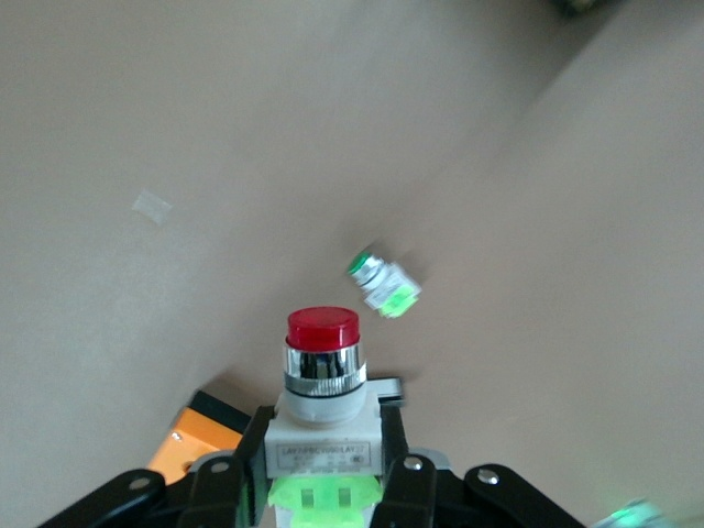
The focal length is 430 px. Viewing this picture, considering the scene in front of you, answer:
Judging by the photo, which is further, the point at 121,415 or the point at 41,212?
the point at 121,415

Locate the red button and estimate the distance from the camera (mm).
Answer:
(323, 373), 134 mm

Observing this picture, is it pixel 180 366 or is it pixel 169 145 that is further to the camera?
pixel 180 366

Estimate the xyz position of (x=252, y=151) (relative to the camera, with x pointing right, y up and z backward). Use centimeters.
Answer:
(-8.9, 10.2, -36.9)

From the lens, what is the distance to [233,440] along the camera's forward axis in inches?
16.69

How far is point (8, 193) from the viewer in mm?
376

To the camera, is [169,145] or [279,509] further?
[169,145]

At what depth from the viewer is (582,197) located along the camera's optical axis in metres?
0.39

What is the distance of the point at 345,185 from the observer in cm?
38.2

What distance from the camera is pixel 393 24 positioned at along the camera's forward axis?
33.9 cm

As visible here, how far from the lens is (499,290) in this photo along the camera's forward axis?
0.42 m

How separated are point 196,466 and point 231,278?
295mm

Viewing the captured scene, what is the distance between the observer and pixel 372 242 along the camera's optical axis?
401 millimetres

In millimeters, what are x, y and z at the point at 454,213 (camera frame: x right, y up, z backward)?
(92, 51, -394)

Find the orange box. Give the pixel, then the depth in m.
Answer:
(196, 440), 0.400 m

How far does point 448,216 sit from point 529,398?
23.3 cm

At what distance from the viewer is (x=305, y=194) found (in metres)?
0.38

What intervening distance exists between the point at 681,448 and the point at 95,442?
678mm

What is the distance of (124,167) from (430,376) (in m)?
0.36
